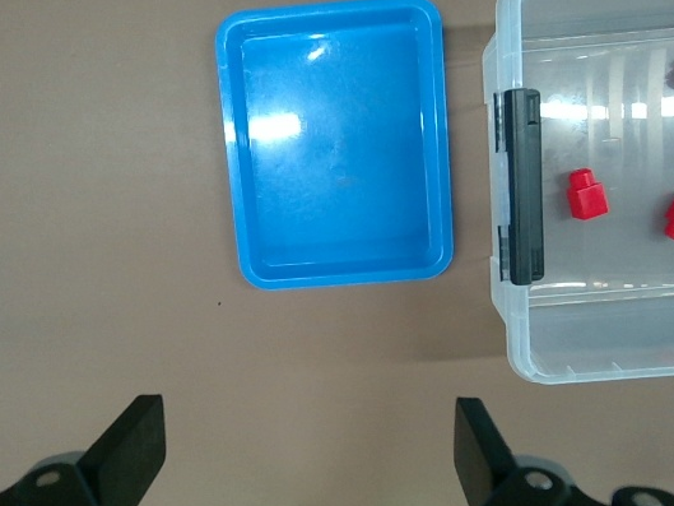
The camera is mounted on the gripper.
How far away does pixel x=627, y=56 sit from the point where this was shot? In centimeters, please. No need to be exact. about 58 centimeters
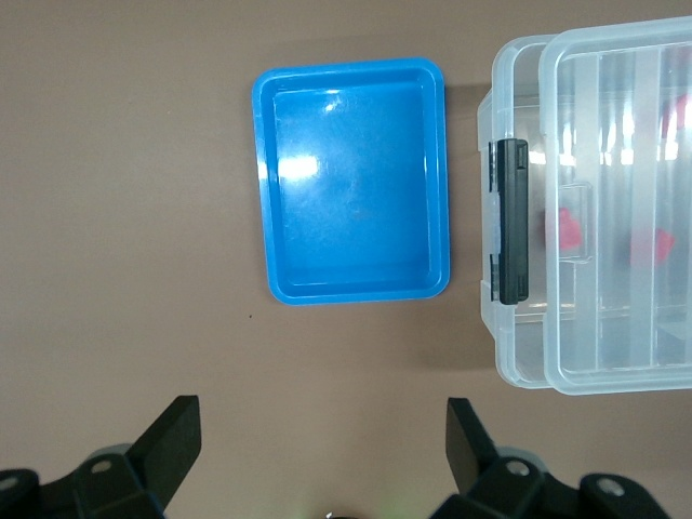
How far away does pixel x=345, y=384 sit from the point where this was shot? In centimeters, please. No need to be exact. about 67 centimeters
